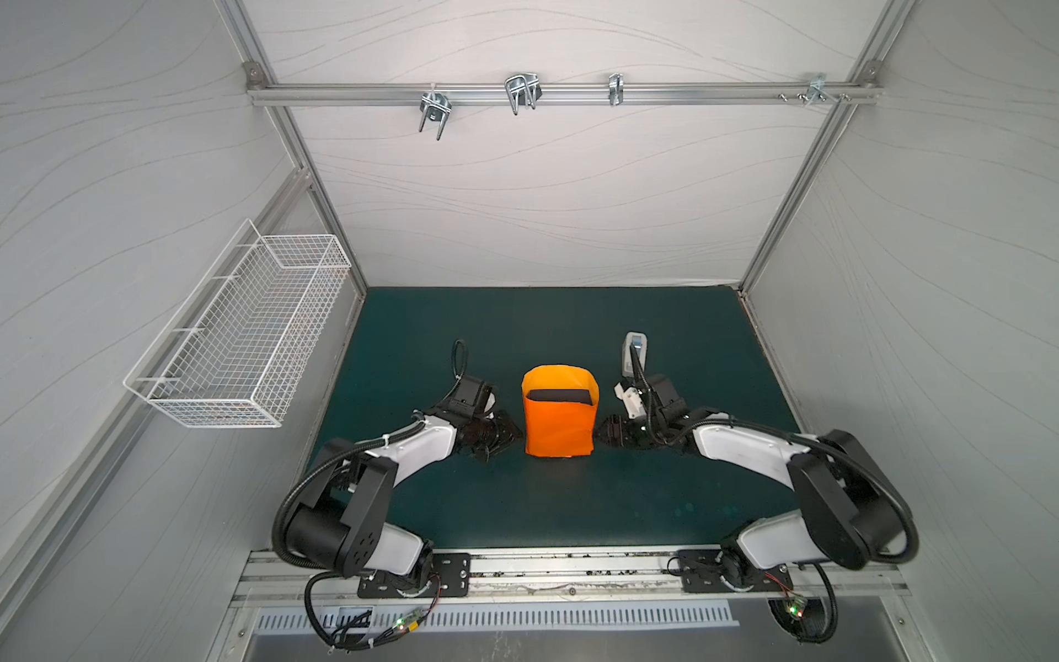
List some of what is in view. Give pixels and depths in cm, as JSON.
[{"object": "aluminium cross rail", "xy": [846, 92], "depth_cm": 80.8}, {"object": "white vent strip", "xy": [682, 615], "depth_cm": 71.7}, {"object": "white wire basket", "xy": [240, 347], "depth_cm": 70.3}]
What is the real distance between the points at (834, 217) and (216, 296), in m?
1.255
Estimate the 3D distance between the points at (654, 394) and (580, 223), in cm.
55.9
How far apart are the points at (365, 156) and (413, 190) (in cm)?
12.7
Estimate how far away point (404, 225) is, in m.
1.105
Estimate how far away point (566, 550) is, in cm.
78.7
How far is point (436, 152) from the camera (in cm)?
94.6
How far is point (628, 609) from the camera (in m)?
0.721
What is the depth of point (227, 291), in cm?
69.2
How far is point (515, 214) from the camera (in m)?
1.086
